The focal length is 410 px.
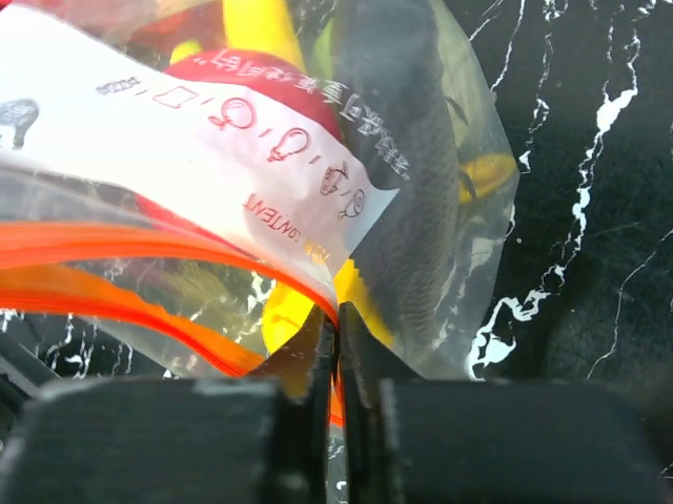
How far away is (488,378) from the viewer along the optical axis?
25.0 centimetres

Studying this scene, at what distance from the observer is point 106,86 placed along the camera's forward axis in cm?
10.6

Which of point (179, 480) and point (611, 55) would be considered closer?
point (179, 480)

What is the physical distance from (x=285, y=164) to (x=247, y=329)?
0.747ft

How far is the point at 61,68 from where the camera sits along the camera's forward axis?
10.5 cm

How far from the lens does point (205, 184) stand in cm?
10.5

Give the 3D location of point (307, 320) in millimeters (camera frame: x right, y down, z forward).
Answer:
(-10, 19, 122)

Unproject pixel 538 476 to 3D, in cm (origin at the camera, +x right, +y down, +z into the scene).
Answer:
(1.4, 1.6, 3.0)

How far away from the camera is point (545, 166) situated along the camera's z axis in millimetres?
249

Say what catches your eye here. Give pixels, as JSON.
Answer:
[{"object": "orange-red zip strip", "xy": [158, 247]}, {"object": "grey fish", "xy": [394, 158]}, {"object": "yellow banana", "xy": [258, 26]}]

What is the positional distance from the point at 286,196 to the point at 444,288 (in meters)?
0.176

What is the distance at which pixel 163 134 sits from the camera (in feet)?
0.345

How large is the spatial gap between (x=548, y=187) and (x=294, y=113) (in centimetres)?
19.2

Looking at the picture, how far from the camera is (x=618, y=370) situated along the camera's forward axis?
225mm

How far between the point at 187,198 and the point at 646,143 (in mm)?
251

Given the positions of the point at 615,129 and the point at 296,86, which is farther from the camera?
the point at 615,129

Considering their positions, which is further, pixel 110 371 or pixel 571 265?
pixel 110 371

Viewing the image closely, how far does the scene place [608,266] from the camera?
0.760ft
